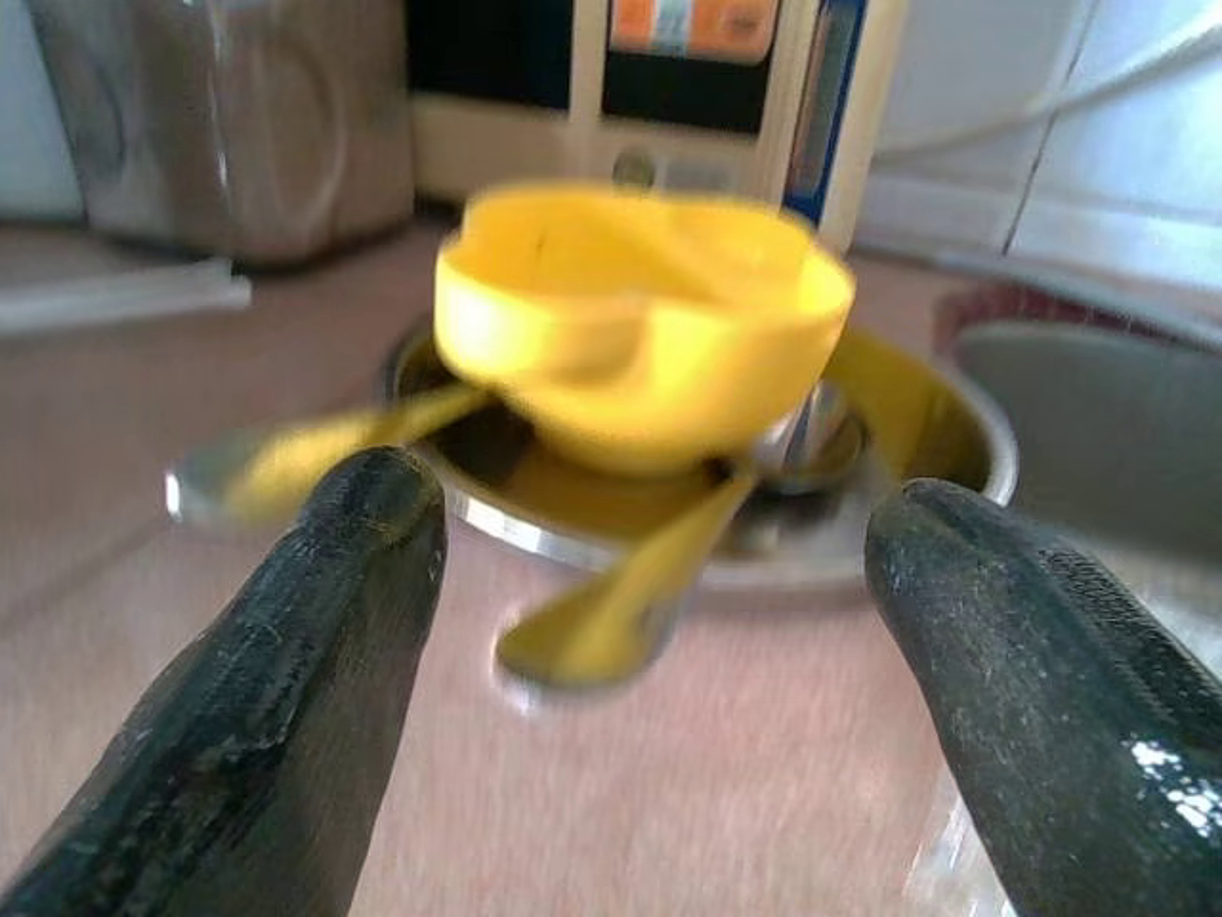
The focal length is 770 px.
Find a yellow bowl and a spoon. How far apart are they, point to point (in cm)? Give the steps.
Yellow bowl: pixel (652, 325), depth ≈ 16.5 cm
Spoon: pixel (249, 478), depth ≈ 12.3 cm
Difference in the image plane ≈ 7.4 cm
Depth difference = 16.5 − 12.3 = 4.2 cm
Straight-line distance = √(difference in the image plane² + depth difference²) = √(7.4² + 4.2²) = 8.5 cm
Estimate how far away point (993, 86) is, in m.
0.420
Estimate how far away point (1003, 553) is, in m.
0.078
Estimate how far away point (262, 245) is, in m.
0.302
